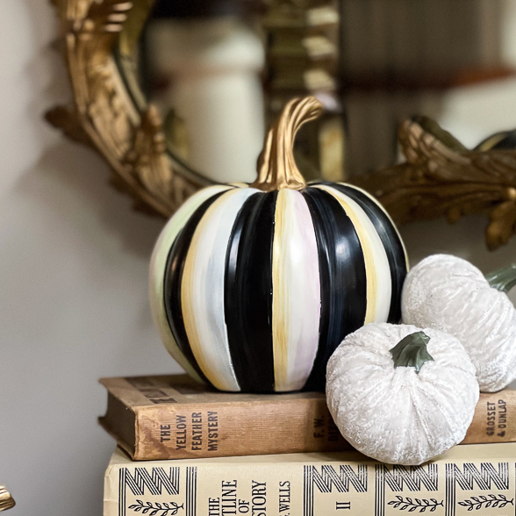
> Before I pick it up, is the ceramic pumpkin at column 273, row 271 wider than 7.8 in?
no
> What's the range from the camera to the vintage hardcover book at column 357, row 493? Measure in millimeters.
780
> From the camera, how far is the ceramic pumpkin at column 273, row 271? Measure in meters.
0.785
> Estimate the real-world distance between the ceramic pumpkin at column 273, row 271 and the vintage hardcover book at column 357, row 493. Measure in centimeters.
10.5
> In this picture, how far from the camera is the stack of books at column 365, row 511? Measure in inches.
30.8
